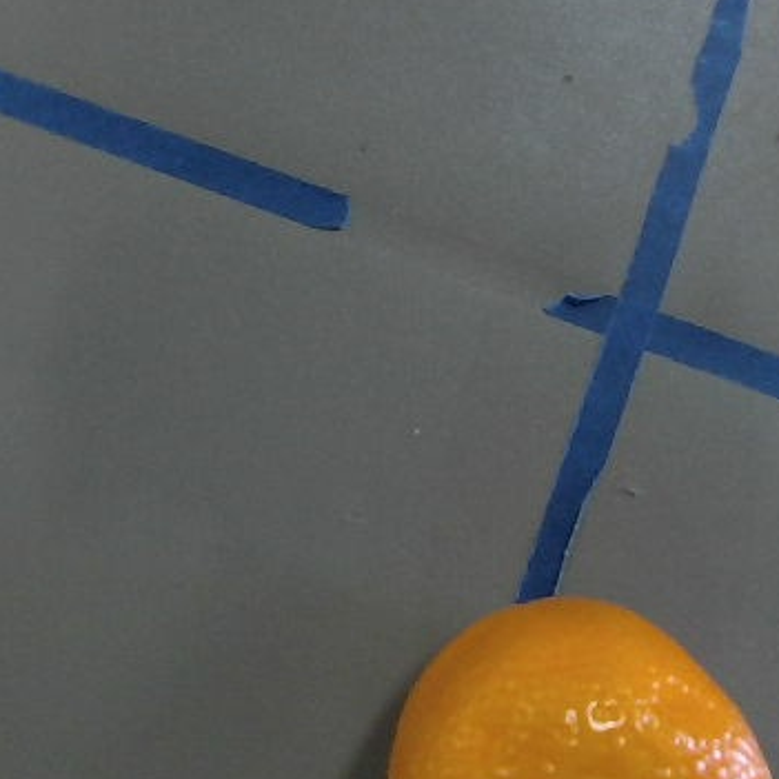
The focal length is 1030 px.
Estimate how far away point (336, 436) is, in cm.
23.5
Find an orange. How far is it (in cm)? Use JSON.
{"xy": [562, 700], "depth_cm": 18.6}
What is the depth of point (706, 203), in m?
0.250
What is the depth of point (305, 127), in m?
0.245
